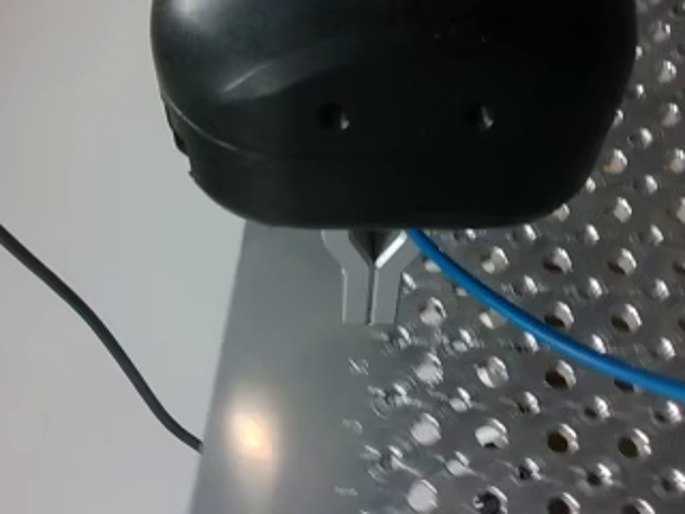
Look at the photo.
How far into the scene is the point at (600,176), counting from the camera? I need it in meters. Answer in JSON.
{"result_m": 0.236}
Give me the range from the camera to the point at (484,270). I need it in meters. Answer in JSON.
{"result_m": 0.227}
Tell me the distance between the camera and the point at (553,225). I need it in meters. Answer in JSON.
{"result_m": 0.230}
Please compute the straight-line distance between the point at (553,225) and the point at (600,176). I need it in meters. Answer in JSON.
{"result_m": 0.026}
Checking: how far is the point at (628,277) from my camera right now? I need it in meters. Answer in JSON.
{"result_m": 0.218}
Give me the depth of the point at (653,260). I need it in meters. Answer in JSON.
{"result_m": 0.220}
What is the depth value of the point at (414,392)? I need it in meters. Answer in JSON.
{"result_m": 0.212}
